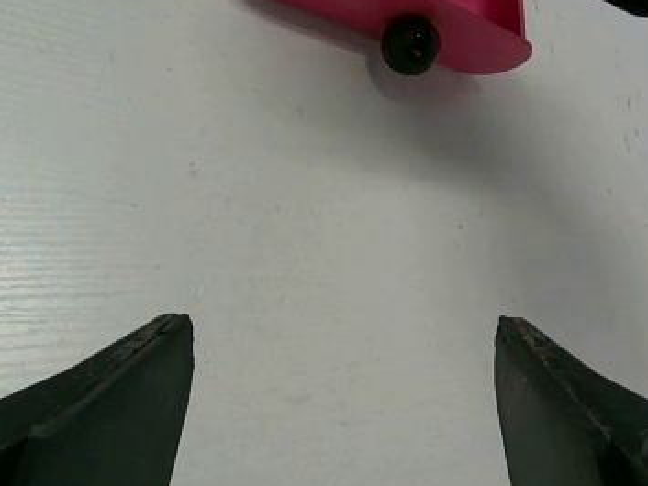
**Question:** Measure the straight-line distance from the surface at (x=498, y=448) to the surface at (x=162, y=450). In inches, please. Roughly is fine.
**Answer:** I'd say 11 inches.

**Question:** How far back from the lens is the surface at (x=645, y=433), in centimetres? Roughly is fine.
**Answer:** I'd say 8 centimetres.

